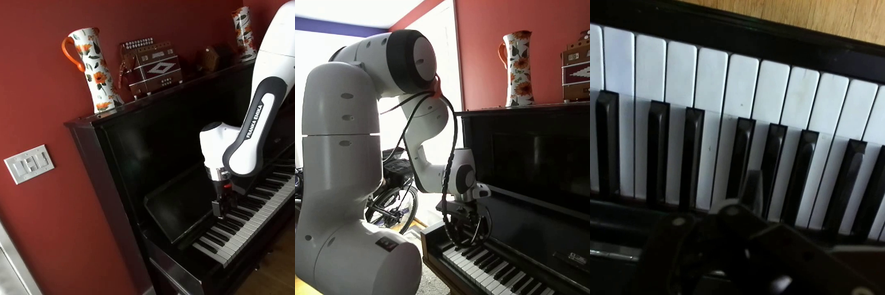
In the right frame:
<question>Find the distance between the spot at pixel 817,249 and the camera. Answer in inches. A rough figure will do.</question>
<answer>I'd say 3 inches.</answer>
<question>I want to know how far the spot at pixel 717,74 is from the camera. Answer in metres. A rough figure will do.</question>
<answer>Approximately 0.24 metres.</answer>
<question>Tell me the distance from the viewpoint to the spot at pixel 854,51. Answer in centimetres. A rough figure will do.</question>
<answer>About 23 centimetres.</answer>
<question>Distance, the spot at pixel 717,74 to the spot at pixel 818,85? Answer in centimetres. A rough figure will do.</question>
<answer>Looks like 8 centimetres.</answer>
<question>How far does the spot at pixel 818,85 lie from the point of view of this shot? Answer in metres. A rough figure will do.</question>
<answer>Estimated at 0.23 metres.</answer>
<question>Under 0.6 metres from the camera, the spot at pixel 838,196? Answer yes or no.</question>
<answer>yes</answer>
